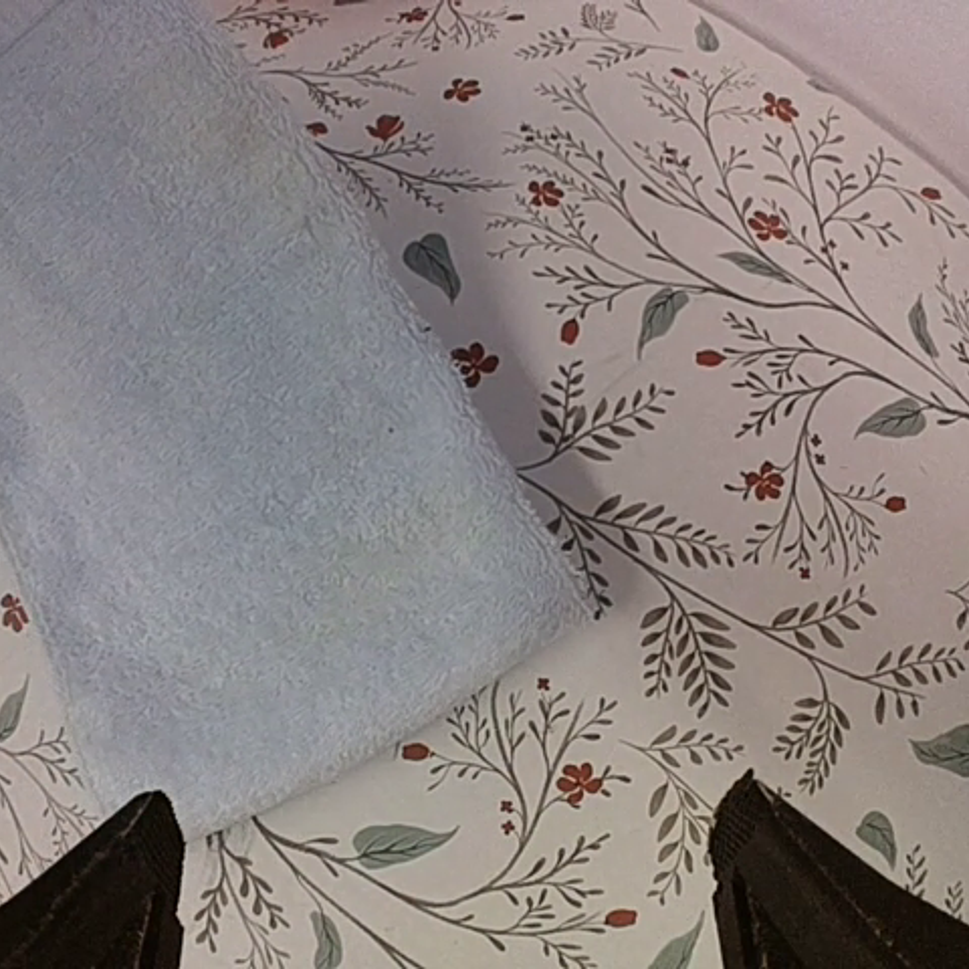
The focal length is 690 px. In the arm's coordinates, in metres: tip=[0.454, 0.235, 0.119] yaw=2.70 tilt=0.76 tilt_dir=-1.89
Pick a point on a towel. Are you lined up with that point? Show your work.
Towel: at (281, 550)
Where the gripper would land if lowered vertically: (489, 761)
Offset right in the image ≈ -0.064 m
Offset up in the image ≈ 0.067 m
Image right, in the arm's axes = (cos(yaw), sin(yaw)) = (cos(2.70), sin(2.70)) = (-0.904, 0.427)
Image up, in the arm's axes = (-sin(yaw), cos(yaw)) = (-0.427, -0.904)
Move = offset right × image right + offset up × image up = -0.064 × (-0.904, 0.427) + 0.067 × (-0.427, -0.904) = (0.029, -0.088) m
Goal = tip + move = (0.454, 0.235) + (0.029, -0.088) = (0.483, 0.147) m
Length of the move = √(0.029² + (-0.088)²) = 0.093 m
Lined up (within 0.02 m)? 0.093 ≥ 0.02, so no
